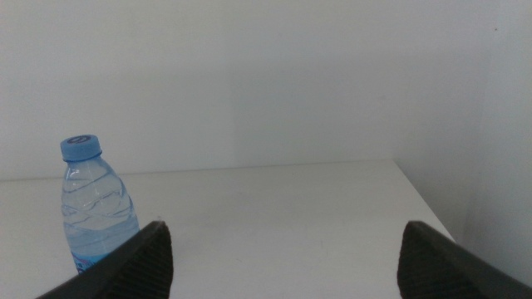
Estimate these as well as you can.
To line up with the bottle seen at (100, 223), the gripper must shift left.
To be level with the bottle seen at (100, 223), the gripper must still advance 7.7 inches.
